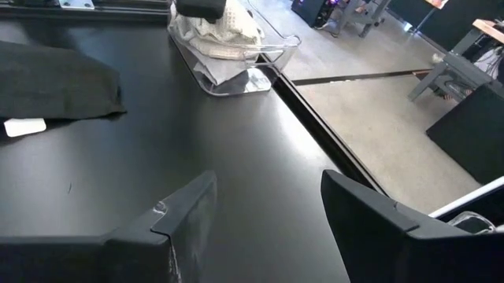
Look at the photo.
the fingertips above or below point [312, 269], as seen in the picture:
Above.
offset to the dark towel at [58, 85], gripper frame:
Left 0.255m, then up 0.006m, then forward 0.230m.
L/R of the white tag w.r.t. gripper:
Left.
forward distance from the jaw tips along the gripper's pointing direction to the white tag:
0.180m.
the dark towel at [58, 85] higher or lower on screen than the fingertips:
Higher.
